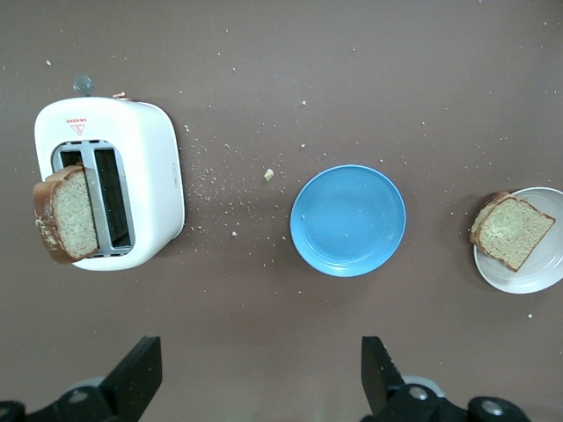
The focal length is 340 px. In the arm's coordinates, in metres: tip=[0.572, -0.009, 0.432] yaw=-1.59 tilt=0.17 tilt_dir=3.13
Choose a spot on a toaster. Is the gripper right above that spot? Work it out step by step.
Toaster: pixel (121, 140)
Where the gripper would land: (277, 185)
Gap right in the picture: about -0.184 m
Gap up in the picture: about 0.088 m
Picture right, in the arm's axes = (cos(yaw), sin(yaw)) = (cos(-1.59), sin(-1.59)) = (-0.019, -1.000)
Picture up, in the arm's axes = (-sin(yaw), cos(yaw)) = (1.000, -0.019)
Move = gap right * picture right + gap up * picture up = -0.184 * (-0.019, -1.000) + 0.088 * (1.000, -0.019) = (0.091, 0.182) m
Target = tip + move = (0.572, -0.009) + (0.091, 0.182) = (0.663, 0.173) m
Distance to move = sqrt(0.091^2 + 0.182^2) = 0.203 m
Lined up (within 0.02 m)? 0.203 >= 0.02, so no
